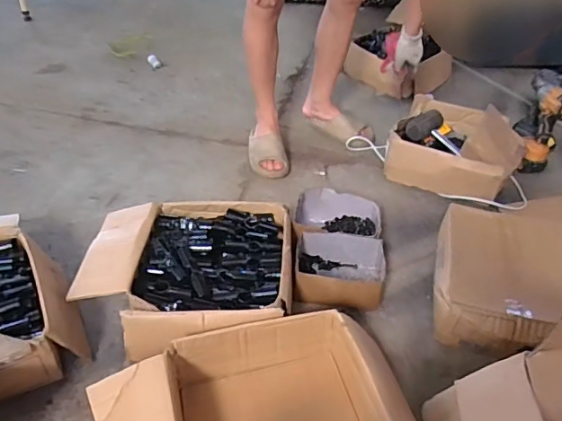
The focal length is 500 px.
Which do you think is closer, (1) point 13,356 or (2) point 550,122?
(1) point 13,356

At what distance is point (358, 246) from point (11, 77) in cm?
159.7

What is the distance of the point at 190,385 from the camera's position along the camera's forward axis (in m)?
0.935

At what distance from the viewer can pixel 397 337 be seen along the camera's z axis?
103.0cm

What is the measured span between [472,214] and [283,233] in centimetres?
43.7

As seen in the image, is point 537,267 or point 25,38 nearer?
point 537,267

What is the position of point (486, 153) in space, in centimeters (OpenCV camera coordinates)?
(59.2, -16.5, 143.8)

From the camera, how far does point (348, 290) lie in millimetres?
1078

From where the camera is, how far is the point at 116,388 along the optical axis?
0.821m

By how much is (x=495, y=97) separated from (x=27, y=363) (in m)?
1.966

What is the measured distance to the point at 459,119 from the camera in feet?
5.204

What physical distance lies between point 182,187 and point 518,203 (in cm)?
94.3

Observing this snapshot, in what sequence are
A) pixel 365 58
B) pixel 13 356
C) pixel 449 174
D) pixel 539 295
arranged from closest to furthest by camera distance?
pixel 13 356 → pixel 539 295 → pixel 449 174 → pixel 365 58

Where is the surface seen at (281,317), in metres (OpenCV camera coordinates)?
(0.002, 0.200, 0.935)

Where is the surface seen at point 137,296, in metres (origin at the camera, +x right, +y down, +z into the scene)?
(-0.277, 0.166, 0.963)

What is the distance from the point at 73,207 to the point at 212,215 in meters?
0.426

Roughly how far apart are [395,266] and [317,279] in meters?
0.220

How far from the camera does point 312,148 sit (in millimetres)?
1637

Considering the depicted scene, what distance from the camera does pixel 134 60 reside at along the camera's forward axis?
2.161 m

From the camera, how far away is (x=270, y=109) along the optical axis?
5.012 feet

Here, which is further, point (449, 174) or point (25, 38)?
point (25, 38)

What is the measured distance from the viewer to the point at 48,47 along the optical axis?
2251mm

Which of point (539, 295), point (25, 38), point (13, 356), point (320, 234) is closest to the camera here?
point (13, 356)
